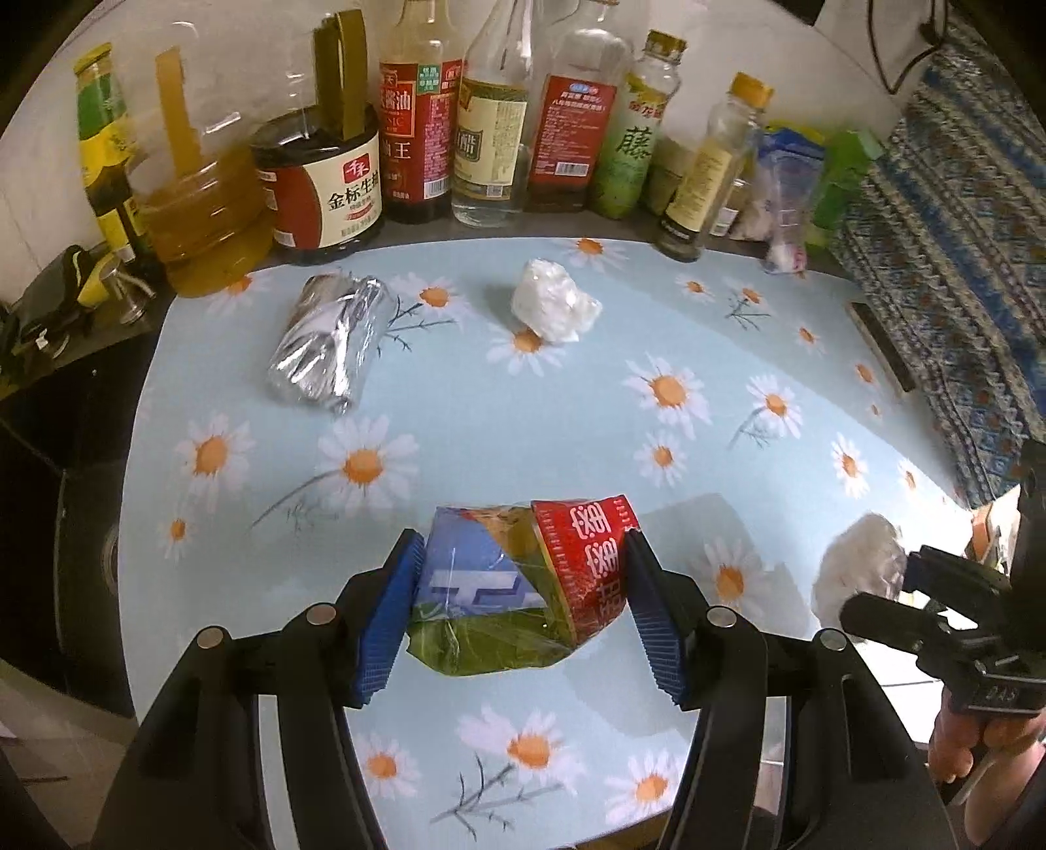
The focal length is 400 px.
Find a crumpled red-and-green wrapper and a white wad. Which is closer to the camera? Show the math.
Crumpled red-and-green wrapper: pixel (523, 589), depth: about 9.7 cm
White wad: pixel (552, 301), depth: about 23.5 cm
Compare the depths: 9.7 < 23.5
Closer to the camera: crumpled red-and-green wrapper
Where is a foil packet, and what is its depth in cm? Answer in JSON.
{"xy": [331, 344], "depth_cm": 18.8}
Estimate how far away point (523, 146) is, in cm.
25.0
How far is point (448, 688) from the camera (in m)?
0.167
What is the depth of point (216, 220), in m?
0.209
